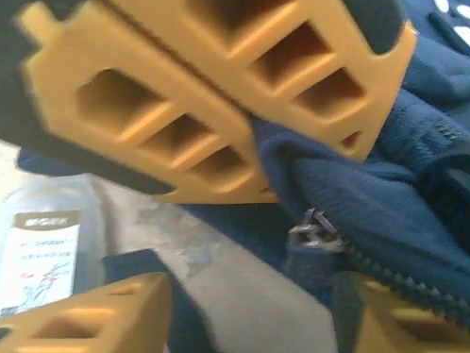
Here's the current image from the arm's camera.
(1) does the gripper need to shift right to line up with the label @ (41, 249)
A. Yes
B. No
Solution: B.
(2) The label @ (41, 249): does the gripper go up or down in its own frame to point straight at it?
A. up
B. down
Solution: B.
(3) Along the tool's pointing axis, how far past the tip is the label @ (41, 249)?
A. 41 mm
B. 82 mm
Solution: A.
